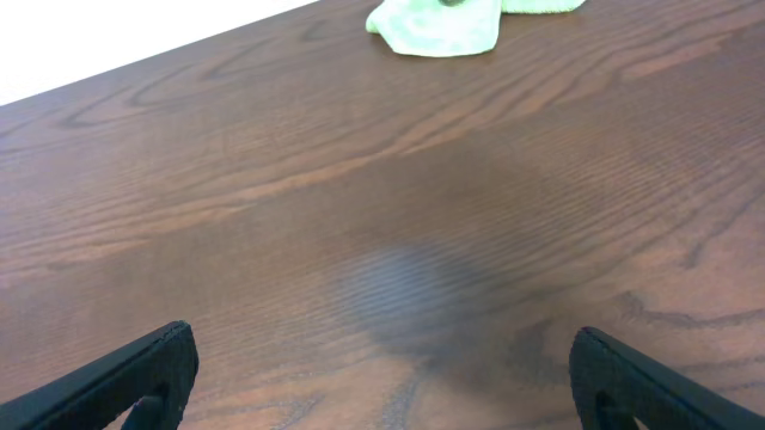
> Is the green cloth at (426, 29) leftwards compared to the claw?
no
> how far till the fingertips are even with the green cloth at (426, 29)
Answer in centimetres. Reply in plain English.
Ignoring sideways offset, the green cloth at (426, 29) is ahead of the fingertips along the tool axis by 41.9cm.
